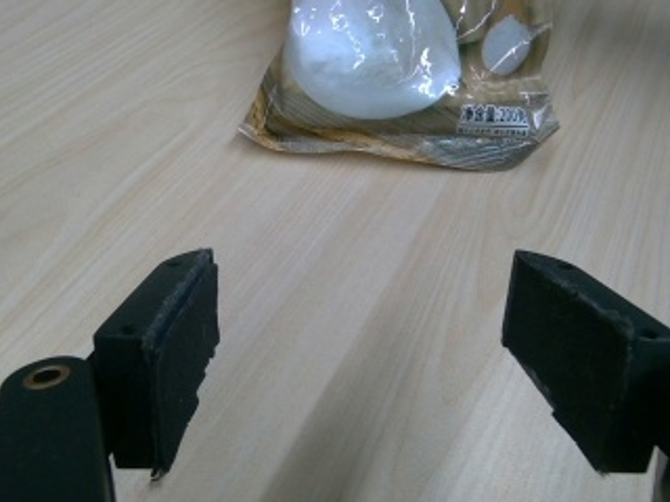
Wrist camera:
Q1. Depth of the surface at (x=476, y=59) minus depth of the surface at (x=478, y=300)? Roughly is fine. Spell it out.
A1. thirty-two millimetres

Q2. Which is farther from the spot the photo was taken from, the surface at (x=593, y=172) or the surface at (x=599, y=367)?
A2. the surface at (x=593, y=172)

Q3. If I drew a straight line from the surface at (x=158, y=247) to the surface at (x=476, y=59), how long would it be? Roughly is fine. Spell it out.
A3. one hundred sixty-six millimetres

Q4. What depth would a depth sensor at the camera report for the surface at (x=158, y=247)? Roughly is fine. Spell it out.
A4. one hundred eighty-three millimetres

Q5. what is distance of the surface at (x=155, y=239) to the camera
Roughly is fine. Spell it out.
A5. one hundred eighty-five millimetres

